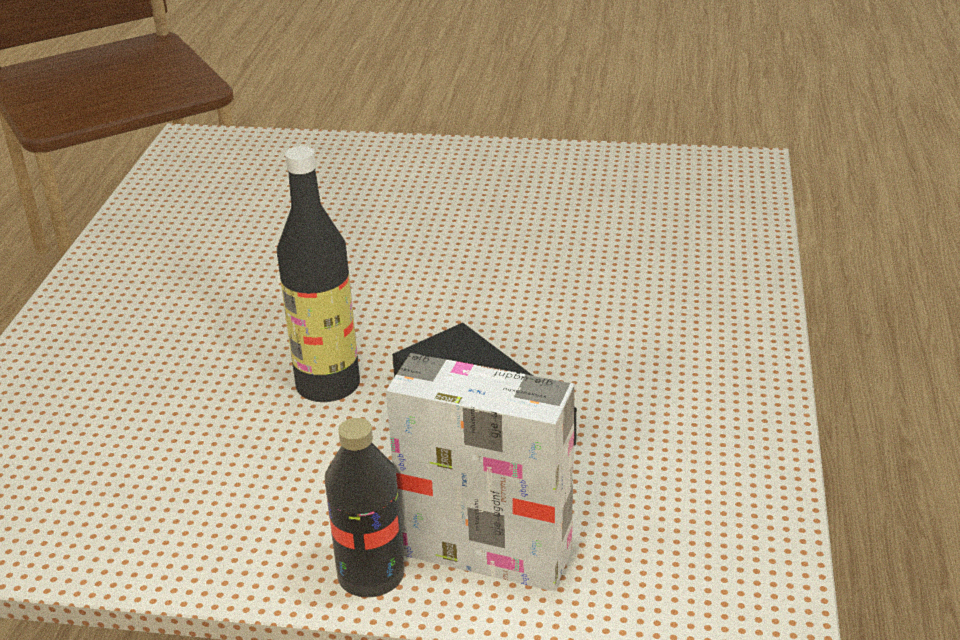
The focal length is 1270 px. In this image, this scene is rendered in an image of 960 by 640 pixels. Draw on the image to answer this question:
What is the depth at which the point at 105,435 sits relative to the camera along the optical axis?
1427 mm

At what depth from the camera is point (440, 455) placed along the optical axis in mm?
1164

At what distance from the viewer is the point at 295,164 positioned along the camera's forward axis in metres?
1.32

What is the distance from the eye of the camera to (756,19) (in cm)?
408.9

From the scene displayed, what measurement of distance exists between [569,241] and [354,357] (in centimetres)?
41.5

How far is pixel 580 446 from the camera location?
1.39m

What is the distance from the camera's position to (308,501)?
132.8 cm

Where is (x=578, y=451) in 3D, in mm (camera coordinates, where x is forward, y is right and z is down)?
(1381, 107, 143)

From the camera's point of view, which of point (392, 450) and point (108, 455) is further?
point (108, 455)

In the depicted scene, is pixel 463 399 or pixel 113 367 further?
pixel 113 367

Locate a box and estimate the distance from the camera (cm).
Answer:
(483,468), 115.5 cm

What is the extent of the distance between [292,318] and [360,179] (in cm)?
53.8

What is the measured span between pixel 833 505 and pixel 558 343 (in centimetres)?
92.0

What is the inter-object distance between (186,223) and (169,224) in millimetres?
24

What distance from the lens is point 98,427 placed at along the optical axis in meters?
1.44

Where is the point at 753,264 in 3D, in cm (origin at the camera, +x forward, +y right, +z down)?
(167.9, 36.1, -7.3)

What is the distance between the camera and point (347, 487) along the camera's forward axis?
1.14m

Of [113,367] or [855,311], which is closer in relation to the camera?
[113,367]
